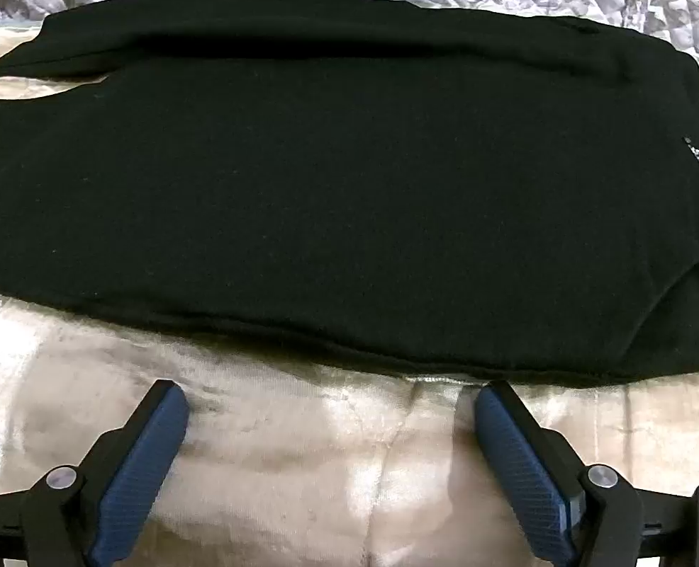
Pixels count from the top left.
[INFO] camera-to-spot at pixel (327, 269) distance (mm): 127
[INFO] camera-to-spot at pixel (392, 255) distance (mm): 131
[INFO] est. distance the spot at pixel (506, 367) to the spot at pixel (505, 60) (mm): 195
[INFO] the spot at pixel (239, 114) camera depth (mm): 194
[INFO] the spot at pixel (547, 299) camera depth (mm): 121
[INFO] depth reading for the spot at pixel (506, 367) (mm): 110
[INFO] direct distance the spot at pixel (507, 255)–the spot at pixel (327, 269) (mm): 57
